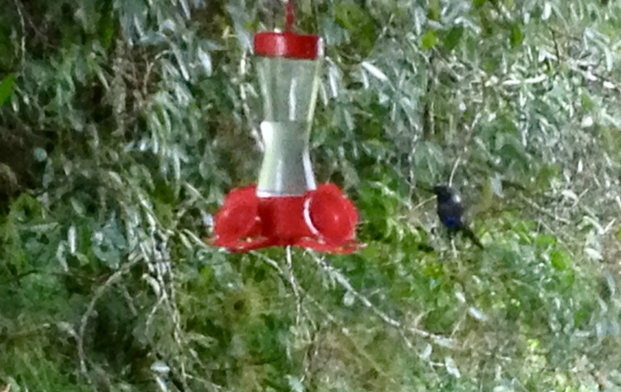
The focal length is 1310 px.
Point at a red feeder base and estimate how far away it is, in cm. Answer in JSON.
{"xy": [288, 221], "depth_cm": 127.3}
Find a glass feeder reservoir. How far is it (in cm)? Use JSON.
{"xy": [286, 109], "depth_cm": 150.6}
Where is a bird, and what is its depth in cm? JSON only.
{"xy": [453, 212], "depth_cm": 183.3}
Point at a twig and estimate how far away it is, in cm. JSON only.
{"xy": [375, 308], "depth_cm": 179.4}
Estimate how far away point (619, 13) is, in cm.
188.5
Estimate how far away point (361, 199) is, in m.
1.819
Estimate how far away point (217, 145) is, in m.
1.757
